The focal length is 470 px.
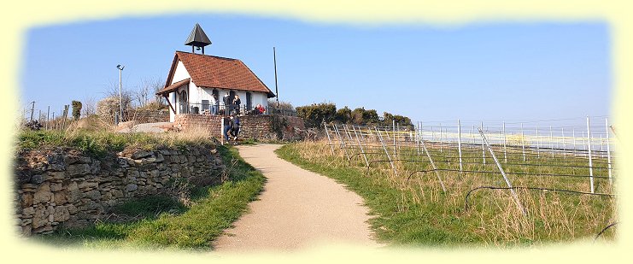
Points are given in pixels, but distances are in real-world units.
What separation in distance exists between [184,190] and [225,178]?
2.19 m

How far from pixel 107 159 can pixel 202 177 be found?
3427 millimetres

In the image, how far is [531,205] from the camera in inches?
330

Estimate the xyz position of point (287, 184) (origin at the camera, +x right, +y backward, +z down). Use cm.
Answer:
(-89, -1442, 162)

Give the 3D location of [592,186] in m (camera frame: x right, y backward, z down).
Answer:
(6.37, -10.89, 1.26)

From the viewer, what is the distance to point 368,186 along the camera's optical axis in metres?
13.5

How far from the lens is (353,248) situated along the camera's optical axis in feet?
25.2

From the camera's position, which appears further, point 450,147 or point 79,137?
point 450,147

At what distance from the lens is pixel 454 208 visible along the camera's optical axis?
30.5 feet

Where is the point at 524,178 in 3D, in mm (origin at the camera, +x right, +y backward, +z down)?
(5670, -12891, 1283)

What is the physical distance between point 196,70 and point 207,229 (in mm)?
29310

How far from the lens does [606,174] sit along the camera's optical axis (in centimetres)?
1478

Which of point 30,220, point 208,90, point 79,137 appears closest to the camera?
point 30,220

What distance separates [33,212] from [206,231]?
3.00 meters

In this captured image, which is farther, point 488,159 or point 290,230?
point 488,159

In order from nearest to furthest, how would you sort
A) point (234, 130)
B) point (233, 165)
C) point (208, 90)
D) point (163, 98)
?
point (233, 165) < point (234, 130) < point (208, 90) < point (163, 98)

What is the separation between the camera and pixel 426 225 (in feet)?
27.8

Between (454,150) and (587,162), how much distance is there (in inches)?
221

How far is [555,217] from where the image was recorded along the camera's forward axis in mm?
7742

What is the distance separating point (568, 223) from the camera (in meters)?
7.34

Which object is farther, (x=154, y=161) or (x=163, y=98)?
(x=163, y=98)

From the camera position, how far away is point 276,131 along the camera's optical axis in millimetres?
34438

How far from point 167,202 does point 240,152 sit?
475 inches
